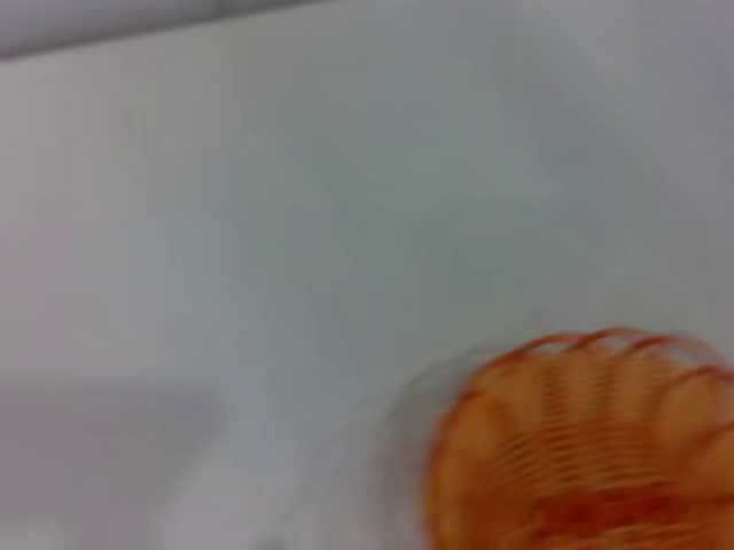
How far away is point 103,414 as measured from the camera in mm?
280

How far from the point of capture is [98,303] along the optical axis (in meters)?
0.30

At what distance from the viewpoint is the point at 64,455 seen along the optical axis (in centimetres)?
26.9

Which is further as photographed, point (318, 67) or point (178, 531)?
point (318, 67)

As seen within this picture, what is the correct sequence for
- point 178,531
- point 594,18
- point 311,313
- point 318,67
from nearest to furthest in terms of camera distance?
1. point 178,531
2. point 311,313
3. point 318,67
4. point 594,18

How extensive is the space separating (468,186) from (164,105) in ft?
0.54

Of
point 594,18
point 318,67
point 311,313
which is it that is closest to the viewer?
point 311,313

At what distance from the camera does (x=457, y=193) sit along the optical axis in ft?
1.24

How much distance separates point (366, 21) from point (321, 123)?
0.285 ft

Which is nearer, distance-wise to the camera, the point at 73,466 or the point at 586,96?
the point at 73,466

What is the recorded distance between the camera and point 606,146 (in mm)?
426

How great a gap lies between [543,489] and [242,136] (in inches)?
8.69

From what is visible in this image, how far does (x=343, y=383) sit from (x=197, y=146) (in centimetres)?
13.9

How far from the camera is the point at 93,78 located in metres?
0.35

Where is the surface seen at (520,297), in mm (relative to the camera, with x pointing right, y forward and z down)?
(82, 358, 10)

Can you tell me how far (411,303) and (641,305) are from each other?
0.431 ft

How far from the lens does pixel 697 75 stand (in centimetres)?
48.3

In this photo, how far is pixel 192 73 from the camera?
0.37 m

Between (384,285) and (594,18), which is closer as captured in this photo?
(384,285)

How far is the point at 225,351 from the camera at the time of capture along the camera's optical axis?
304mm

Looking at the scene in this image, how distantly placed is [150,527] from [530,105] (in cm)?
31.2

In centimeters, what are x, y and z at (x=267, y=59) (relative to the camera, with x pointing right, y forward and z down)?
(-5.0, 38.5, -12.0)

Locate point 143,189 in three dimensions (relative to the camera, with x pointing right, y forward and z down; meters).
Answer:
(-0.100, 0.328, -0.041)
